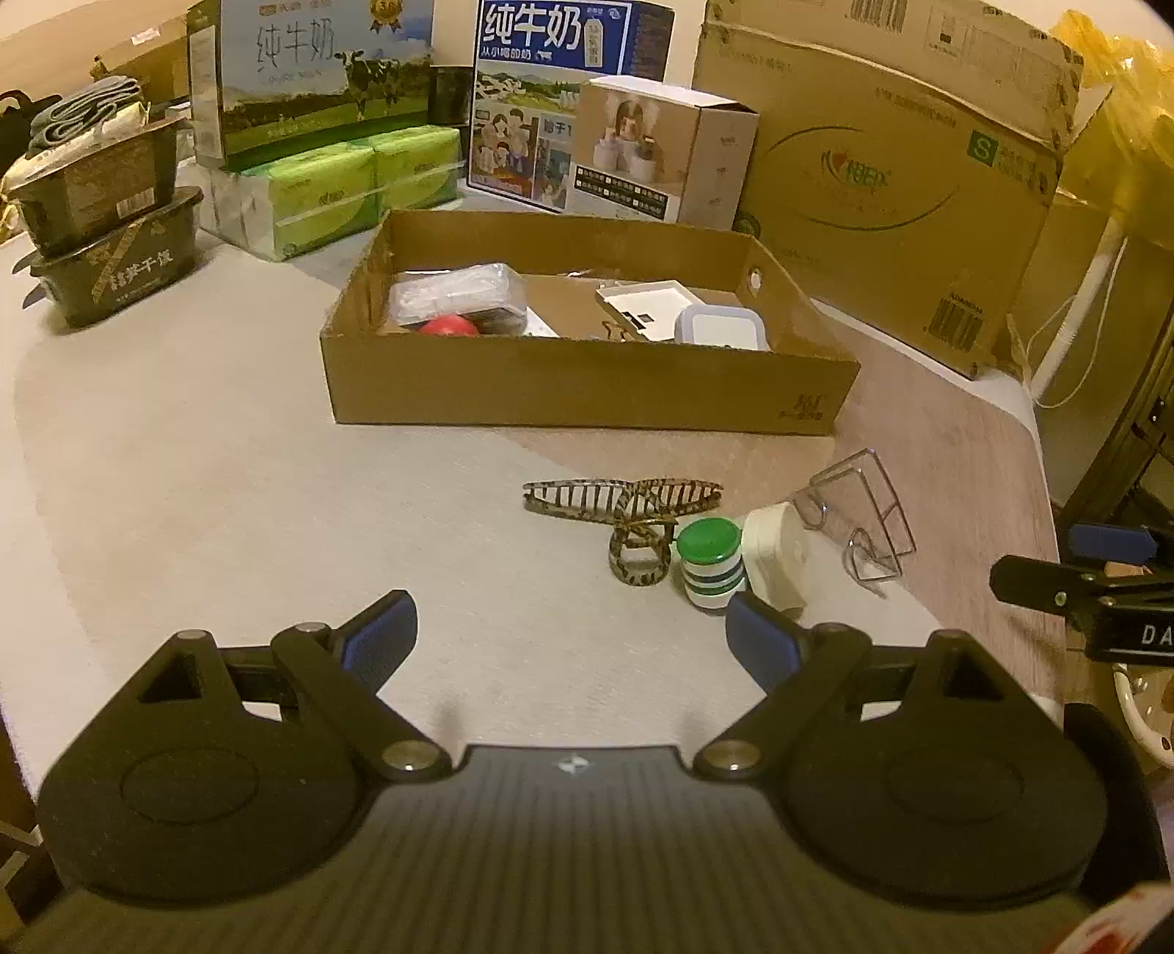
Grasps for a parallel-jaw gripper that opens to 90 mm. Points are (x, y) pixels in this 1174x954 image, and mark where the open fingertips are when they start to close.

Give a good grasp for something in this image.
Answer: [[570, 539], [673, 493]]

